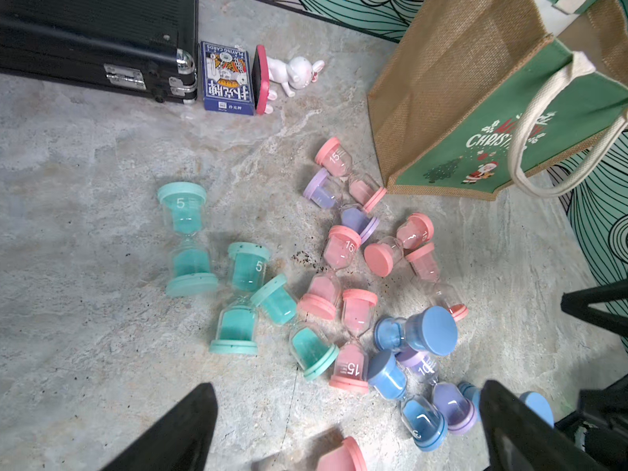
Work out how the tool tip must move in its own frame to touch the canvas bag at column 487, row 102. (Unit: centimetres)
The gripper should go 14.3 centimetres right, 8.5 centimetres up and 23.7 centimetres forward.

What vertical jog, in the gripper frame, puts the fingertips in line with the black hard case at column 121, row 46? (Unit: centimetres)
It's 13.1 centimetres up in the gripper's frame.

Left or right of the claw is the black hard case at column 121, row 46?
left

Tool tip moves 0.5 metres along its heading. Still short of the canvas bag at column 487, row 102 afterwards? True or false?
False

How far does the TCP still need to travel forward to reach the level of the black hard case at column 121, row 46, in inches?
It's 9.9 inches.

